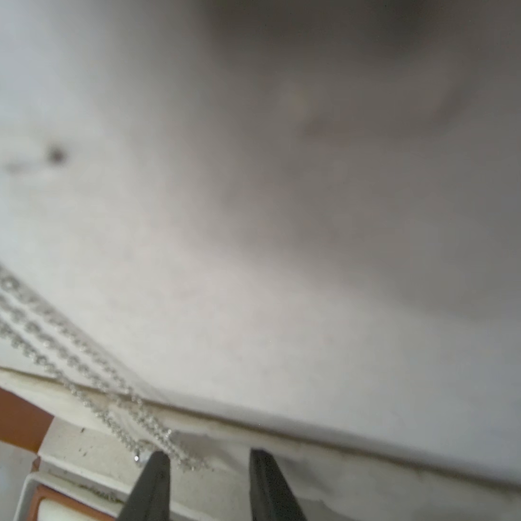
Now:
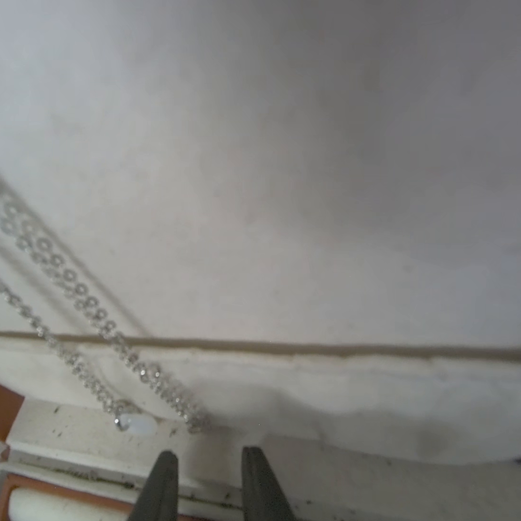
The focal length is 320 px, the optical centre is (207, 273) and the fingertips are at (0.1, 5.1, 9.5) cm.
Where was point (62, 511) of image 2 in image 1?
out of view
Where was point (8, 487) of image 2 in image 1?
[38, 497]
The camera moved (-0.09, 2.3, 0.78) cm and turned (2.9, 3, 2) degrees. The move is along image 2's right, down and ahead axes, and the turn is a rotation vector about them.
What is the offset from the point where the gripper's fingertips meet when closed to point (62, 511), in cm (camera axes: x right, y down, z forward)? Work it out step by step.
In image 1: out of view, so can't triangulate
Estimated depth ≈ 11.9 cm
Right of the camera ≈ -5.4 cm
Down from the camera ≈ 8.3 cm
From the fingertips = (right, down, depth) - fingertips = (-5.4, 8.3, 11.9) - (0.1, 5.1, 9.5) = (-5.5, 3.2, 2.4) cm
Is that point where the fingertips would close? no
